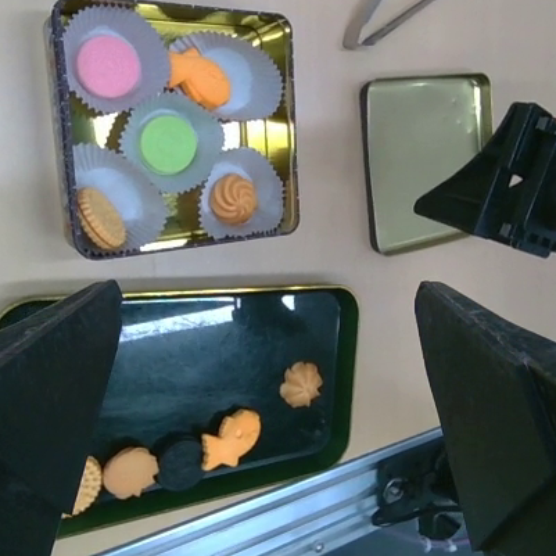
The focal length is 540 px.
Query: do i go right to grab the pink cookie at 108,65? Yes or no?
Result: no
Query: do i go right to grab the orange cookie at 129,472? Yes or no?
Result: no
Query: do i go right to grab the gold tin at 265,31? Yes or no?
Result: no
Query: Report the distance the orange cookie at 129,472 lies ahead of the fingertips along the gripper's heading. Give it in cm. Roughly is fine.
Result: about 4 cm
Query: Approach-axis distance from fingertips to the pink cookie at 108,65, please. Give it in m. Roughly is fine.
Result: about 0.25 m
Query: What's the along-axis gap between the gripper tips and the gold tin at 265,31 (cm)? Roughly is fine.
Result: about 30 cm
